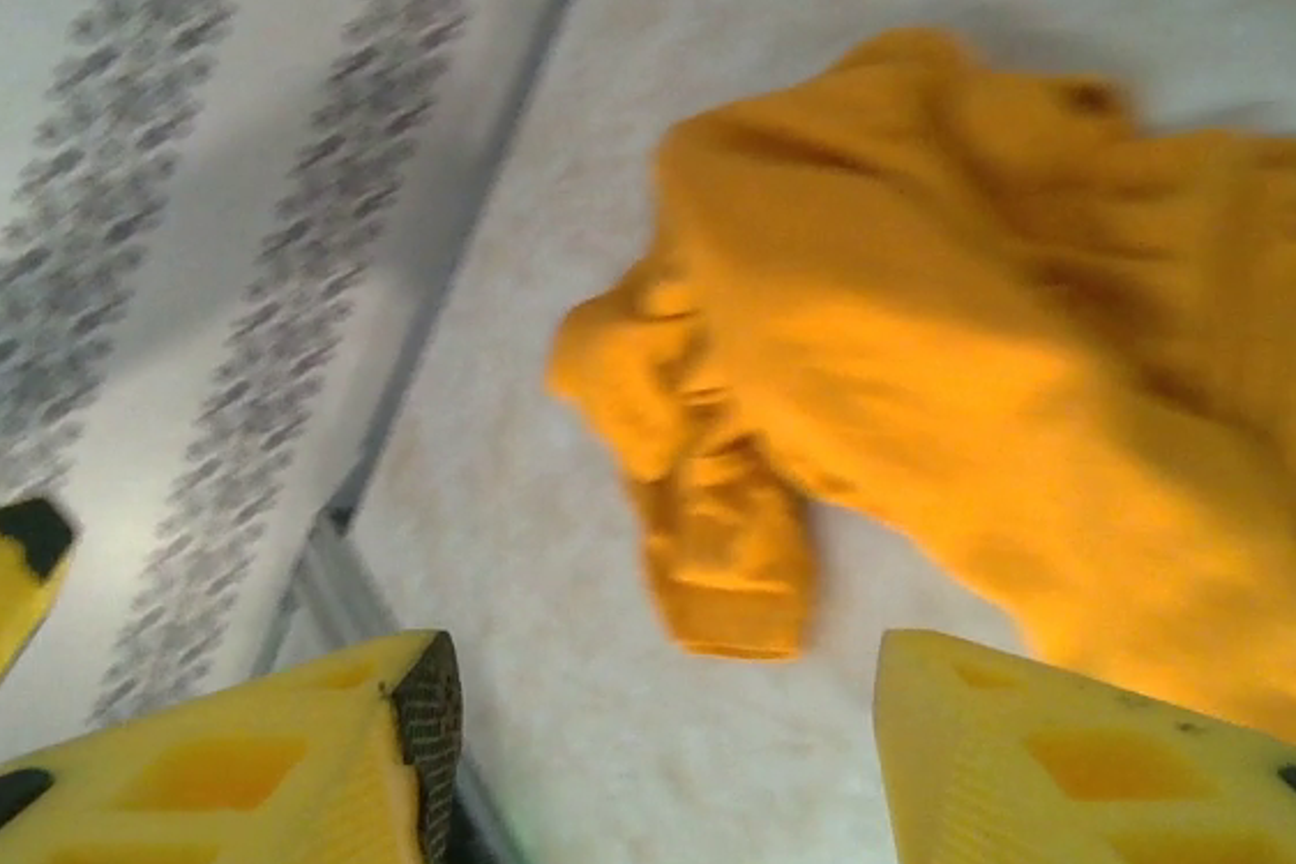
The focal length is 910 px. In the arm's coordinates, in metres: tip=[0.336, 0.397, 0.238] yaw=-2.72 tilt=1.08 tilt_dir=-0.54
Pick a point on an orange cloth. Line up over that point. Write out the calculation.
Orange cloth: at (1087, 355)
Spot straight below the gripper: (1229, 670)
Gap right in the picture ~ -0.010 m
Gap up in the picture ~ 0.073 m
Picture right, in the arm's axes = (cos(yaw), sin(yaw)) = (cos(-2.72), sin(-2.72)) = (-0.912, -0.409)
Picture up, in the arm's axes = (-sin(yaw), cos(yaw)) = (0.409, -0.912)
Move = gap right * picture right + gap up * picture up = -0.010 * (-0.912, -0.409) + 0.073 * (0.409, -0.912) = (0.039, -0.062) m
Target = tip + move = (0.336, 0.397) + (0.039, -0.062) = (0.375, 0.335) m
Length of the move = sqrt(0.039**2 + (-0.062)**2) = 0.073 m
Lined up before the move (within 0.02 m)? 0.073 >= 0.02, so no
